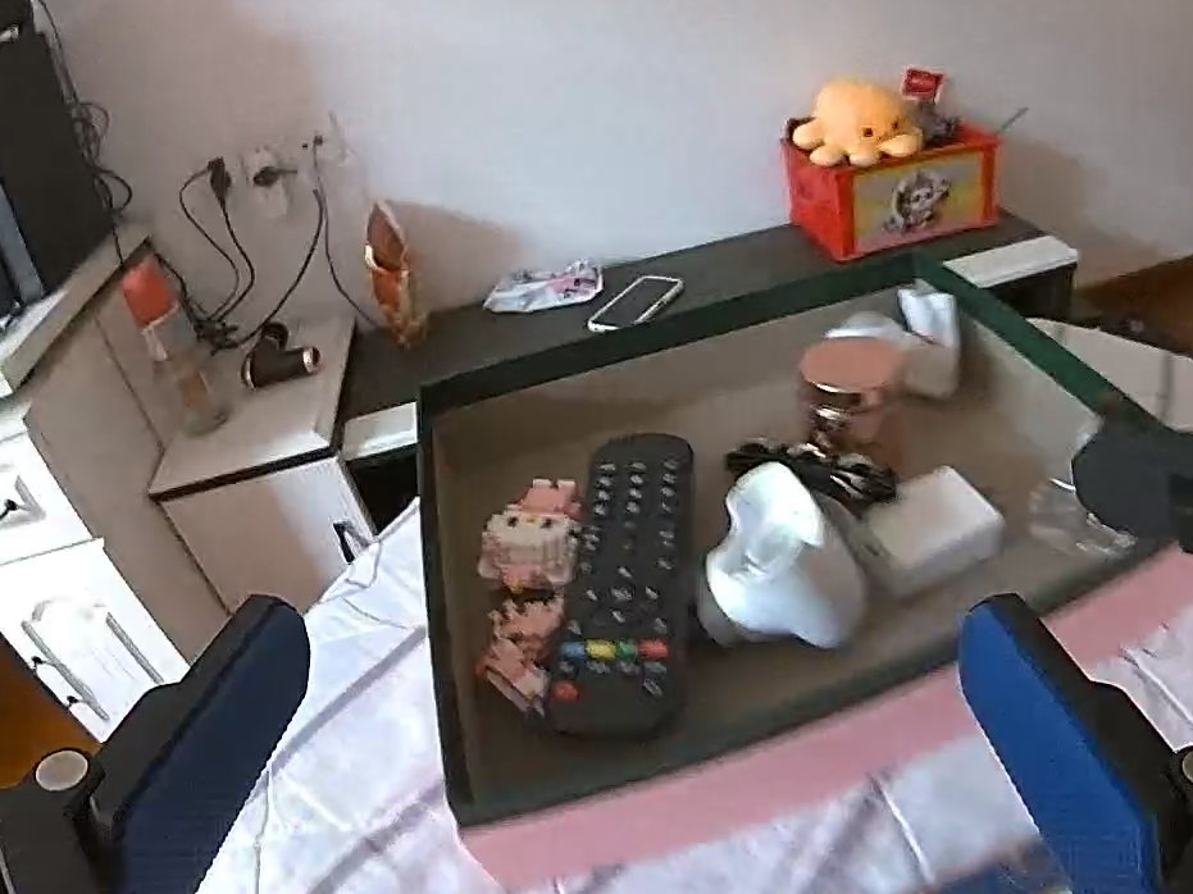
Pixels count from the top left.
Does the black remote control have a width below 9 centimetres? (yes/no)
yes
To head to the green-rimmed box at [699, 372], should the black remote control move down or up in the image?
up
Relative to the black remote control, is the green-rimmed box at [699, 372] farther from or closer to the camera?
farther
